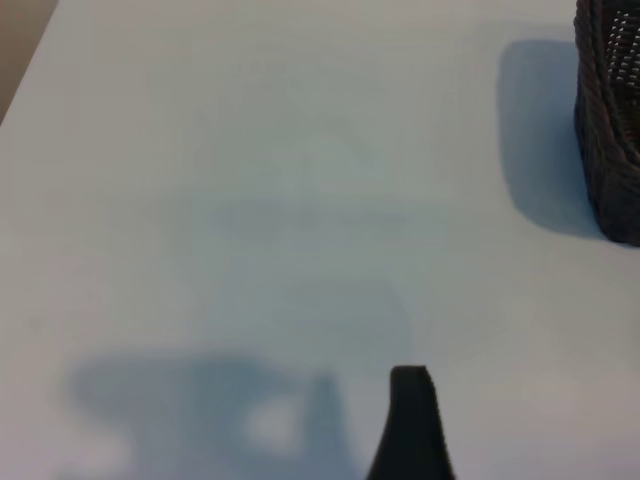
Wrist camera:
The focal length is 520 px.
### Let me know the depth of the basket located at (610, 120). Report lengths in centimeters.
About 28.6 cm from the camera.

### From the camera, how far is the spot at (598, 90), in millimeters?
289 mm or so.

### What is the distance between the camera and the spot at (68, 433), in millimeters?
Estimated at 254 mm.

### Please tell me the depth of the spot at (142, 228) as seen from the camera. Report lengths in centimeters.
Its depth is about 31.9 cm.

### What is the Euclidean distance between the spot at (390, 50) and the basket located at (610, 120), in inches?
7.3 in

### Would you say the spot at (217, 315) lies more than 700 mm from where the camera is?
no

